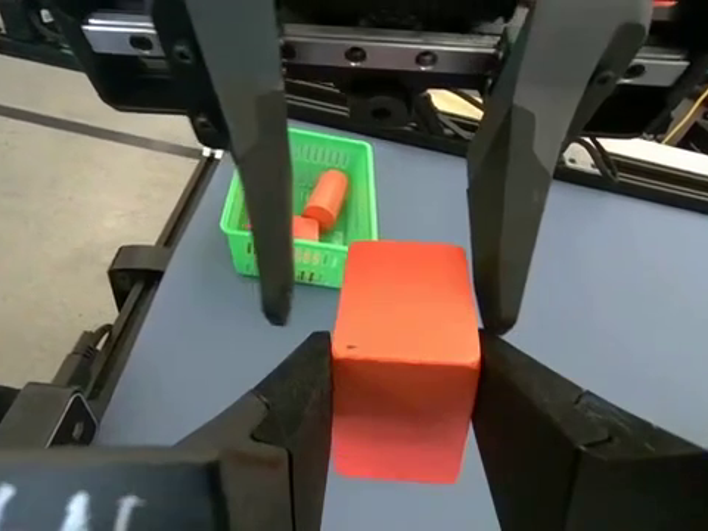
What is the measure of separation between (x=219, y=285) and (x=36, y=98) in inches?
77.68

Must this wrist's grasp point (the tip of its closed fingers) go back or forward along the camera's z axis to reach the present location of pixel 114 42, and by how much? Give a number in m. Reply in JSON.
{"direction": "forward", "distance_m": 0.026}

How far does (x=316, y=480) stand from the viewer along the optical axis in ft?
0.26

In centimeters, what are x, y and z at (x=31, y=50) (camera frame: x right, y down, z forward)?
(-36.0, -24.0, 52.4)

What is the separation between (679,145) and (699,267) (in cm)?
294.1

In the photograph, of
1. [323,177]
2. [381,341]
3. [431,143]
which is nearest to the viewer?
[381,341]

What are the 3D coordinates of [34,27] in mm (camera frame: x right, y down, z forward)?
(-348, -260, 512)

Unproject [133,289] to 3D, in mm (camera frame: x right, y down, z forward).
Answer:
(-160, 18, 342)

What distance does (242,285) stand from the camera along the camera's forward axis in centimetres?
35.9

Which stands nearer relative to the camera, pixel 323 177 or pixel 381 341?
pixel 381 341

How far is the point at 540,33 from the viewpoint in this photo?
3.95 inches

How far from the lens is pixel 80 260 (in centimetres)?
133.1

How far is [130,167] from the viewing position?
1.65m

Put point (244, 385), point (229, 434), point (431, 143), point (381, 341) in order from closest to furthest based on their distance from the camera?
point (229, 434)
point (381, 341)
point (244, 385)
point (431, 143)

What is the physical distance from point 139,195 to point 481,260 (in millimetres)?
1652

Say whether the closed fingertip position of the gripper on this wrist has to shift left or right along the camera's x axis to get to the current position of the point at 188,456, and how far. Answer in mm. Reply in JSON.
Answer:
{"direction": "left", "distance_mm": 21}

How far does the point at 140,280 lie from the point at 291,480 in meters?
0.33

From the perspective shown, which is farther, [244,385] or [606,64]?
[244,385]

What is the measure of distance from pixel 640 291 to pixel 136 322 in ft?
1.47

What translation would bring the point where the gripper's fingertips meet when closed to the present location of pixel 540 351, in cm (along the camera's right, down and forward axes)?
(13.9, 4.9, 27.0)

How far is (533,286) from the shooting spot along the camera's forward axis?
1.413 feet

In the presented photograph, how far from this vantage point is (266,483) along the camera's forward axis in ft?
0.17

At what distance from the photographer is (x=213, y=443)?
58 mm

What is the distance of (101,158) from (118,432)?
1650 mm

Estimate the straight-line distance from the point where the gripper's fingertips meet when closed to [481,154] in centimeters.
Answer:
5.4

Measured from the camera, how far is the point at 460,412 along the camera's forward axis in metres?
0.09

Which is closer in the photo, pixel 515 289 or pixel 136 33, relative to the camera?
pixel 515 289
